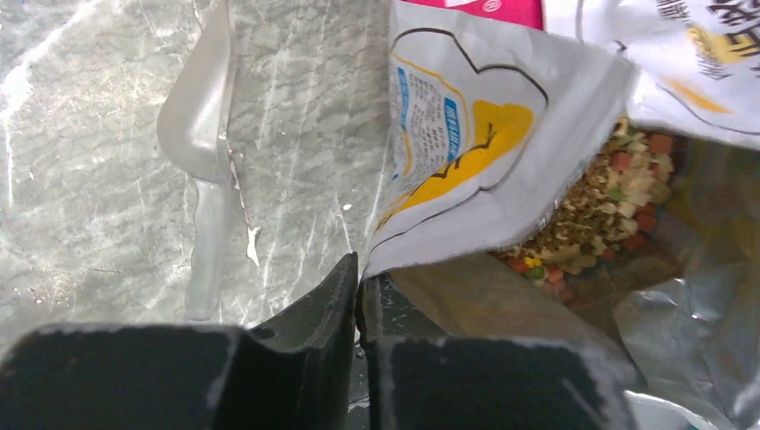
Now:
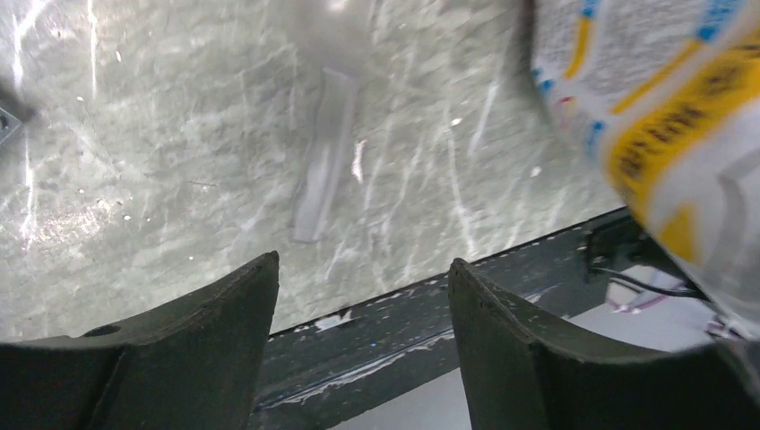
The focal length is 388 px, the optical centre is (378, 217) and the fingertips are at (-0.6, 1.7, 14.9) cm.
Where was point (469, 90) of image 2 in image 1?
[357, 180]
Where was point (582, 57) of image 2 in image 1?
[410, 159]
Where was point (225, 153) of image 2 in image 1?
[127, 245]
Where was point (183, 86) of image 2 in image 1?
[87, 194]
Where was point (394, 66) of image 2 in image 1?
[280, 165]
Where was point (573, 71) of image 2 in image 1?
[407, 169]
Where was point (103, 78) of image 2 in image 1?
[18, 192]
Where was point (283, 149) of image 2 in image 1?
[180, 238]
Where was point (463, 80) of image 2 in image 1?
[350, 171]
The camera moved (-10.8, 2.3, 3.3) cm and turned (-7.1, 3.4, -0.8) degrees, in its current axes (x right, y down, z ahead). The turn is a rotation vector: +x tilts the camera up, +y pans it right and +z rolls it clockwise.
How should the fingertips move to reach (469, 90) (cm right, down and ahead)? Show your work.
Same point in image 1: (357, 180)
Lens distortion: small
Without the rotation = (357, 180) rotated by (7.1, -3.4, 0.8) degrees = (334, 130)
Disparity in x = 334 - 469 = -135 px
Pixels from centre = 334 - 378 = -44 px
Depth = (focal length * move right - pixels from centre * move ahead) / disparity = (388 * (-10.8) - (-44) * 3.3) / (-135) = (-4190.4 - (-145.2)) / (-135) = -4045.2 / (-135) = 30.0 cm
Right of the camera = (x - centre x) * depth / focal length = (469 - 378) * 30.0 / 388 = 7.0 cm
Down from the camera = (y - centre y) * depth / focal length = (90 - 217) * 30.0 / 388 = -9.8 cm
From the fingertips = (right, down, depth) - fingertips = (7.0, -9.8, 30.0) - (-0.6, 1.7, 14.9) = (7.6, -11.5, 15.1) cm
Would the fingertips close on that exact spot? no
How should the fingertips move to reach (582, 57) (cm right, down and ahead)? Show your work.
Same point in image 1: (410, 159)
Lens distortion: small
Without the rotation = (410, 159) rotated by (7.1, -3.4, 0.8) degrees = (389, 109)
Disparity in x = 389 - 582 = -193 px
Pixels from centre = 389 - 378 = 11 px
Depth = (focal length * move right - pixels from centre * move ahead) / disparity = (388 * (-10.8) - 11 * 3.3) / (-193) = (-4190.4 - 36.3) / (-193) = -4226.7 / (-193) = 21.9 cm
Right of the camera = (x - centre x) * depth / focal length = (582 - 378) * 21.9 / 388 = 11.5 cm
Down from the camera = (y - centre y) * depth / focal length = (57 - 217) * 21.9 / 388 = -9.0 cm
From the fingertips = (right, down, depth) - fingertips = (11.5, -9.0, 21.9) - (-0.6, 1.7, 14.9) = (12.1, -10.7, 7.0) cm
Would the fingertips close on that exact spot? no
